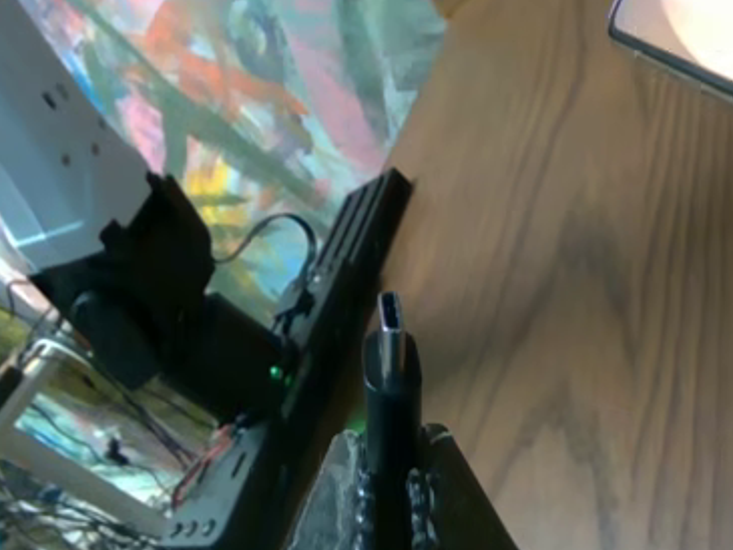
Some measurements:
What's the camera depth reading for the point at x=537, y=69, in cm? 47.8 centimetres
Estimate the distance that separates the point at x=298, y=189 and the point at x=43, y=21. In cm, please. 50.5 centimetres
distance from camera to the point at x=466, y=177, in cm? 45.4 centimetres
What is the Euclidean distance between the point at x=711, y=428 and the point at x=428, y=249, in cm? 24.4 centimetres
